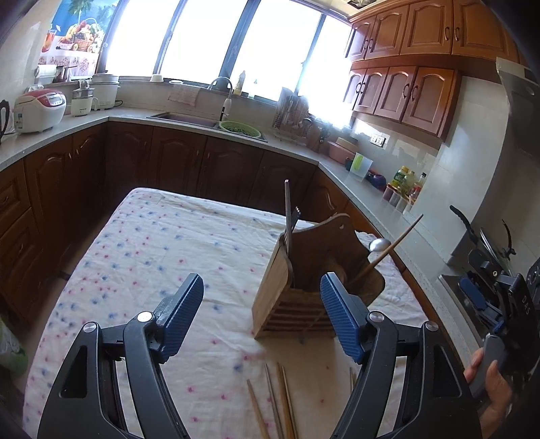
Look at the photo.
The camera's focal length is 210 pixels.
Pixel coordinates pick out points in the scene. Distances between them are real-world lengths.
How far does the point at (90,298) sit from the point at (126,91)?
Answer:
~74.4 inches
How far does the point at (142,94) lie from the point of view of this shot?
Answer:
~52.3 inches
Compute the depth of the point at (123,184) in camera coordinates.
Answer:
~47.4 inches
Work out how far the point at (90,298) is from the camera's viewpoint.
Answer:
~8.2 inches
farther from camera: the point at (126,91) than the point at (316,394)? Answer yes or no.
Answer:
Yes
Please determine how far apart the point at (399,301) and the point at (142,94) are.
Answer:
~82.0 inches
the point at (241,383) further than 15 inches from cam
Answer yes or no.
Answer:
No
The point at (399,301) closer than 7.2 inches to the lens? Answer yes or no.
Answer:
No
